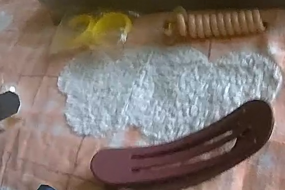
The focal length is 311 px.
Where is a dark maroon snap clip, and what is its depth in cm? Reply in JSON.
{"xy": [183, 150], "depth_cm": 17.8}
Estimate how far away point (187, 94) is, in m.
0.210
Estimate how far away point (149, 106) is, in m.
0.214
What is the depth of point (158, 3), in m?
0.254
